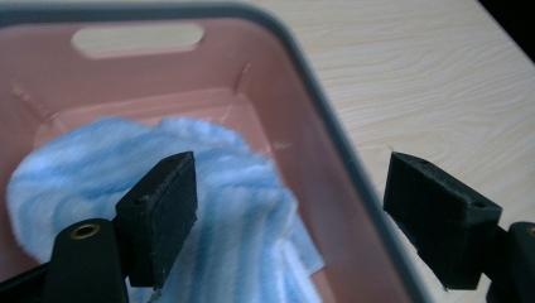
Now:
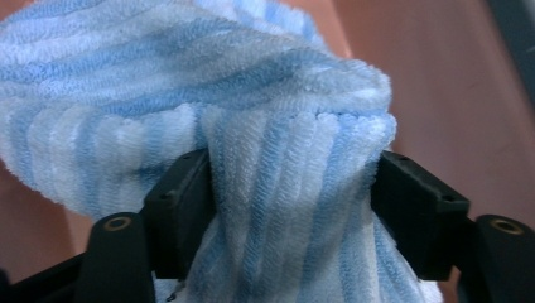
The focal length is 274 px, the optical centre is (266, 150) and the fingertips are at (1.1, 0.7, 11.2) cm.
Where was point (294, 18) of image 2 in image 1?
[228, 135]
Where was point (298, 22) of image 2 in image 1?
[231, 137]
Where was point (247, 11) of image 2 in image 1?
[196, 130]
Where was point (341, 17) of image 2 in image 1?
[262, 123]
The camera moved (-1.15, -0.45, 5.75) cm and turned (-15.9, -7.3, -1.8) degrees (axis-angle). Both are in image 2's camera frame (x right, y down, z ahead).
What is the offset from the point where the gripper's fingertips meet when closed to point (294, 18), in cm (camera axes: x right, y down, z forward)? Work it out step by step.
Same point in image 1: (228, 135)
Lens distortion: small
Without the rotation = (228, 135) rotated by (15.9, 7.3, 1.8) degrees = (264, 55)
Shift in y = 55 - 18 = 37 px
Pixels from centre = 55 - 150 = -95 px
Depth = (focal length * move down - pixels from centre * move ahead) / shift = (274 * (-0.45) - (-95) * 5.75) / 37 = (-123.3 - (-546.25)) / 37 = 422.95 / 37 = 11.4 cm
Right of the camera = (x - centre x) * depth / focal length = (294 - 266) * 11.4 / 274 = 1.2 cm
Down from the camera = (y - centre y) * depth / focal length = (18 - 150) * 11.4 / 274 = -5.5 cm
From the fingertips = (right, down, depth) - fingertips = (1.2, -5.5, 11.4) - (1.1, 0.7, 11.2) = (0.1, -6.2, 0.2) cm
If I closed now, would that point be between the fingertips? no
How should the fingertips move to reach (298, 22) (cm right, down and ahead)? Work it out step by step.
Same point in image 1: (231, 137)
Lens distortion: small
Without the rotation = (231, 137) rotated by (15.9, 7.3, 1.8) degrees = (267, 57)
Shift in y = 57 - 22 = 35 px
Pixels from centre = 57 - 150 = -93 px
Depth = (focal length * move down - pixels from centre * move ahead) / shift = (274 * (-0.45) - (-93) * 5.75) / 35 = (-123.3 - (-534.75)) / 35 = 411.45 / 35 = 11.8 cm
Right of the camera = (x - centre x) * depth / focal length = (298 - 266) * 11.8 / 274 = 1.4 cm
Down from the camera = (y - centre y) * depth / focal length = (22 - 150) * 11.8 / 274 = -5.5 cm
From the fingertips = (right, down, depth) - fingertips = (1.4, -5.5, 11.8) - (1.1, 0.7, 11.2) = (0.3, -6.2, 0.6) cm
If I closed now, would that point be between the fingertips? no
